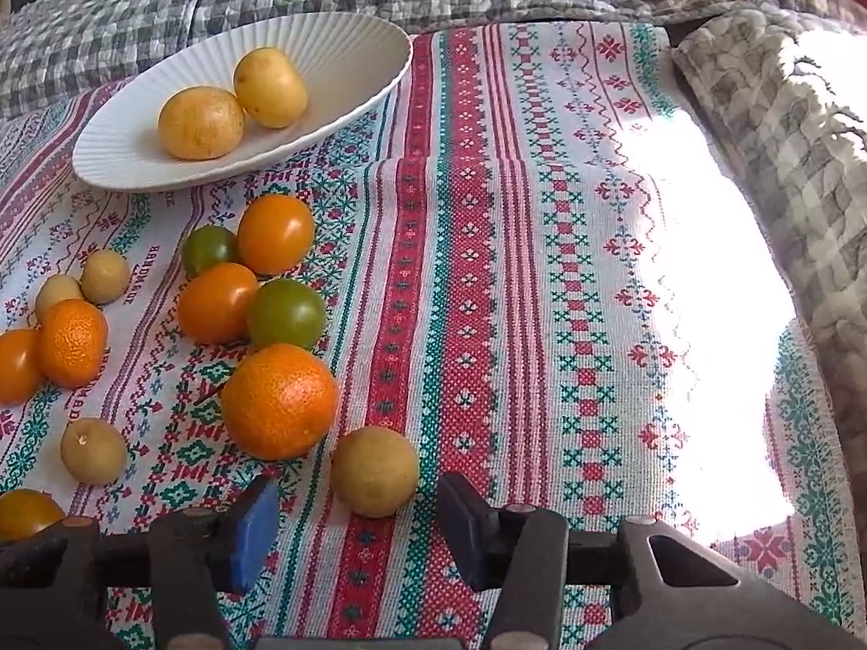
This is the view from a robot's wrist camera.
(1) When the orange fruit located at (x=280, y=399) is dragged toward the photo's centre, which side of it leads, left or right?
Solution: Right.
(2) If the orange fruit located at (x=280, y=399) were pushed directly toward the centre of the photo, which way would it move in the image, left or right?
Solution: Right.
